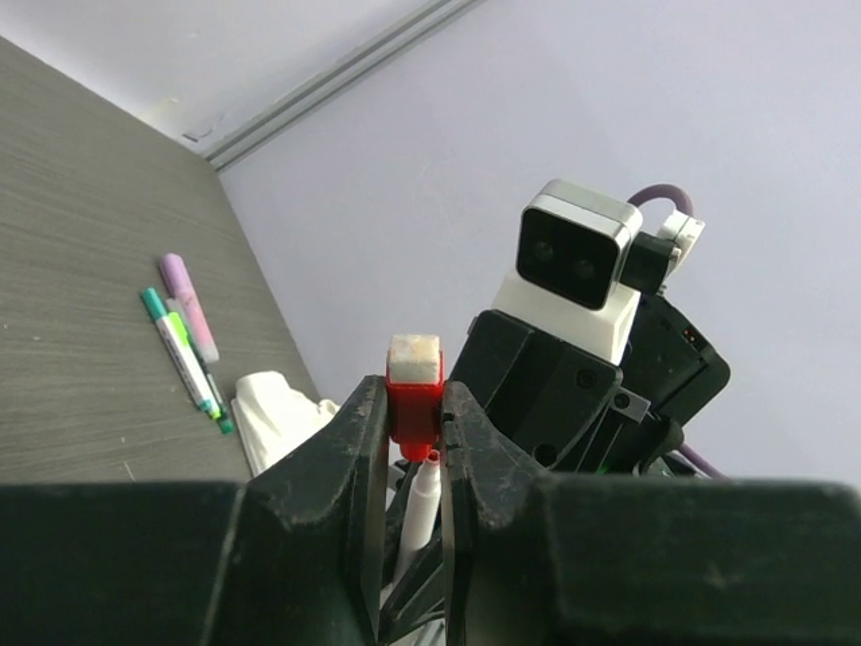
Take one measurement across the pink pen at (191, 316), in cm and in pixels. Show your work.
True size ≈ 11.9 cm
Endpoints: (167, 254), (210, 363)
Size in pixels = √((210 - 167)² + (363 - 254)²) = 117 px
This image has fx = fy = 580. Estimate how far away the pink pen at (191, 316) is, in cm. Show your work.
Depth = focal length × true size / size in pixels = 580 × 11.9 / 117 = 59.0 cm
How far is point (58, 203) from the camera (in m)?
0.487
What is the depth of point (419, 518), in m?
0.183
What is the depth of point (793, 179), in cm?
69.5
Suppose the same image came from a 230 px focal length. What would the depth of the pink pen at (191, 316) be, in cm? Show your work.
Depth = focal length × true size / size in pixels = 230 × 11.9 / 117 = 23.4 cm
